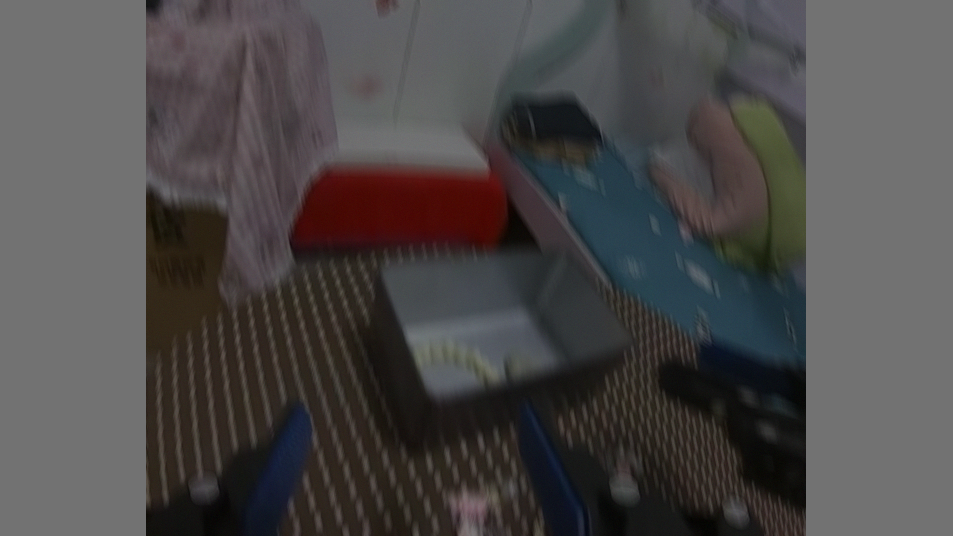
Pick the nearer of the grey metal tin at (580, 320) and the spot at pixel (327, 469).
the spot at pixel (327, 469)
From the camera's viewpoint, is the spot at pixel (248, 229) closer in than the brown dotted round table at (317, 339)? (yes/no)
no
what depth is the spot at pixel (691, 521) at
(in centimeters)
about 6.7 cm
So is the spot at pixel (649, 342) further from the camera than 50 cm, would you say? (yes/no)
no
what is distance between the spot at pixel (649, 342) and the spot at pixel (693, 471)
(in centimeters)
about 13.1 cm
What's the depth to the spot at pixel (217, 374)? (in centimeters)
about 21.7 cm
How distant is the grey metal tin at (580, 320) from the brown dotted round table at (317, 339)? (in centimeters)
about 18.9 cm
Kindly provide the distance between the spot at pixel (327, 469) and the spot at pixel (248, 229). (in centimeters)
about 56.6 cm
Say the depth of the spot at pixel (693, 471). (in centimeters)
about 25.5 cm
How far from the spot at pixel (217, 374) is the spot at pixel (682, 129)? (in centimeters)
about 220.7 cm
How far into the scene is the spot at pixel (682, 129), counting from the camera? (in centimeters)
about 184.6 cm
